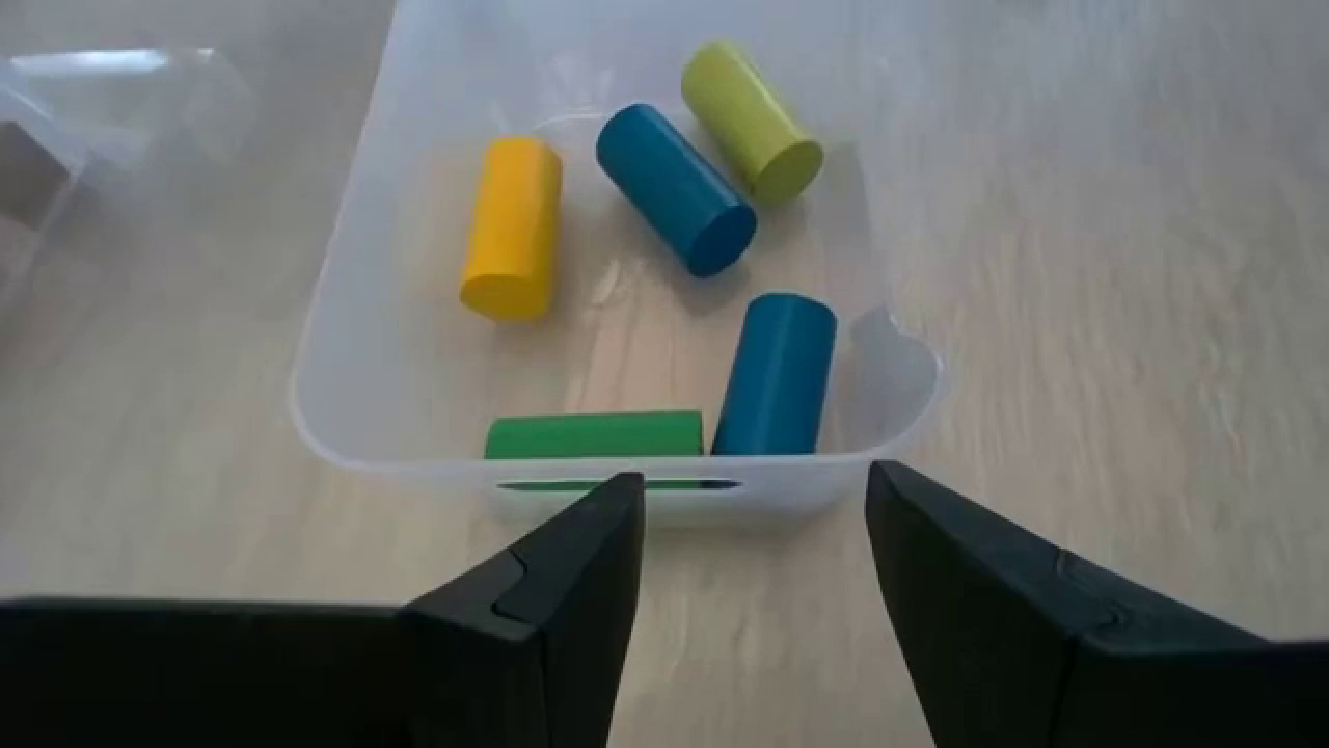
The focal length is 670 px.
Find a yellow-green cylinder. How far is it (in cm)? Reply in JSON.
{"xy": [769, 146], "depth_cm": 22.7}
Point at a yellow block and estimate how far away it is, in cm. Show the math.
Location: (513, 225)
Edge pixels: (501, 321), (528, 138)
Apparent size = √((528 - 501)² + (321 - 138)²) = 185 px
Real size ≈ 6.6 cm
Depth = focal length · real size / apparent size = 670 · 6.6 / 185 = 23.9 cm
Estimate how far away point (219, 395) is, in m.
0.238
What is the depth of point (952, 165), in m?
0.258
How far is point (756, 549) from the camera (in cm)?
20.1
